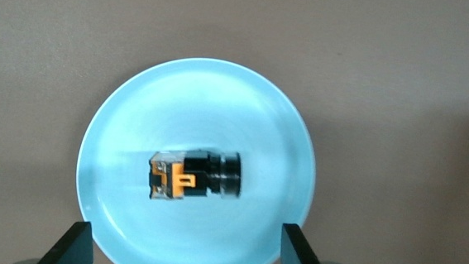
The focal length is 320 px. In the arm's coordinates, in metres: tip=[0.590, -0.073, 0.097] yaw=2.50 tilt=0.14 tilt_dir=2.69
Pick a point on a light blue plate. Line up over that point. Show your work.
Light blue plate: at (106, 158)
Where the gripper would land: (180, 201)
Error right in the image ≈ -0.056 m
Error up in the image ≈ 0.028 m
Image right, in the arm's axes = (cos(yaw), sin(yaw)) = (cos(2.50), sin(2.50)) = (-0.801, 0.598)
Image up, in the arm's axes = (-sin(yaw), cos(yaw)) = (-0.598, -0.801)
Move = error right · image right + error up · image up = -0.056 · (-0.801, 0.598) + 0.028 · (-0.598, -0.801) = (0.028, -0.056) m
Goal = tip + move = (0.590, -0.073) + (0.028, -0.056) = (0.618, -0.129) m
Length of the move = √(0.028² + (-0.056)²) = 0.063 m
Lined up before moving (within 0.02 m)? 0.063 ≥ 0.02, so no
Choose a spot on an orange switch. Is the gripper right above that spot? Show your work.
Orange switch: at (194, 175)
Where the gripper would land: (180, 201)
Error right in the image ≈ 0.011 m
Error up in the image ≈ 0.019 m
Image right, in the arm's axes = (cos(yaw), sin(yaw)) = (cos(2.50), sin(2.50)) = (-0.801, 0.598)
Image up, in the arm's axes = (-sin(yaw), cos(yaw)) = (-0.598, -0.801)
Move = error right · image right + error up · image up = 0.011 · (-0.801, 0.598) + 0.019 · (-0.598, -0.801) = (-0.020, -0.009) m
Goal = tip + move = (0.590, -0.073) + (-0.020, -0.009) = (0.570, -0.082) m
Length of the move = √((-0.020)² + (-0.009)²) = 0.022 m
Lined up (within 0.02 m)? 0.022 ≥ 0.02, so no
